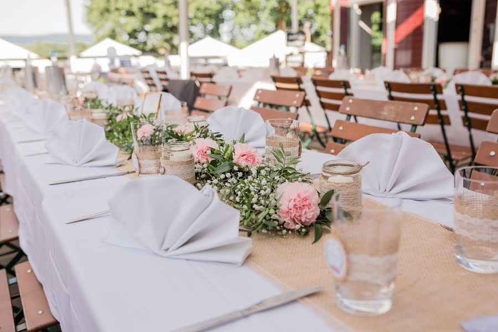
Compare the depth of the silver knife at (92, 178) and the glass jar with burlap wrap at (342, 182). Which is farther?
the silver knife
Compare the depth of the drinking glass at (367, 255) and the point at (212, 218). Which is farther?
the point at (212, 218)
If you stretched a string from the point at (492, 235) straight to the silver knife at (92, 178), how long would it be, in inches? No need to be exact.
about 34 in
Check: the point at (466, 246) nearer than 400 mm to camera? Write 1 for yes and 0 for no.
0
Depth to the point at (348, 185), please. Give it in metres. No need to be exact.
about 1.11 m
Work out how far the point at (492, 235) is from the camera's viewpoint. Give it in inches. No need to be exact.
about 38 in
